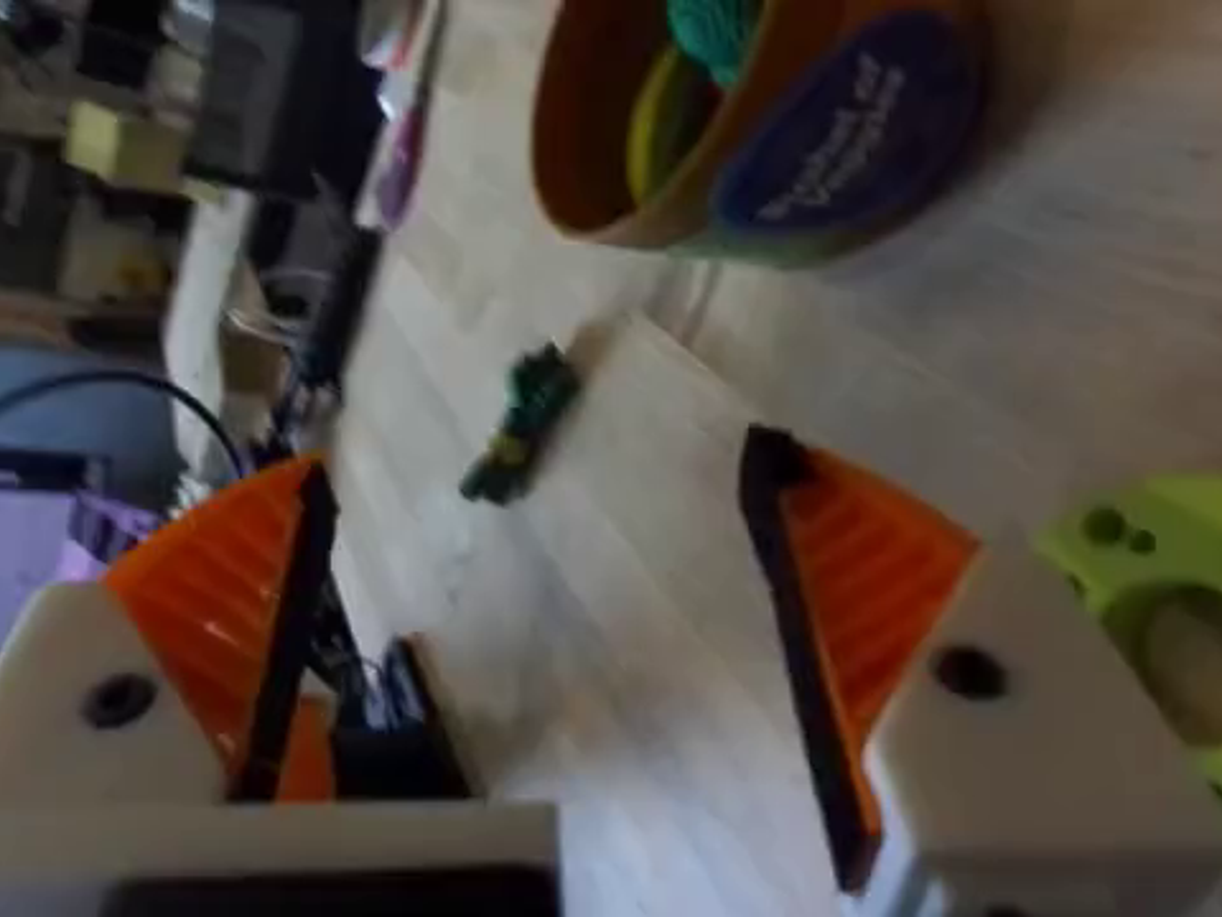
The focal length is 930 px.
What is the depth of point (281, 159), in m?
1.145
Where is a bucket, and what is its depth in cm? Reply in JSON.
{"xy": [828, 143], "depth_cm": 27.9}
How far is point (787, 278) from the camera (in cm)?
36.5
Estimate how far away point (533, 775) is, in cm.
46.1
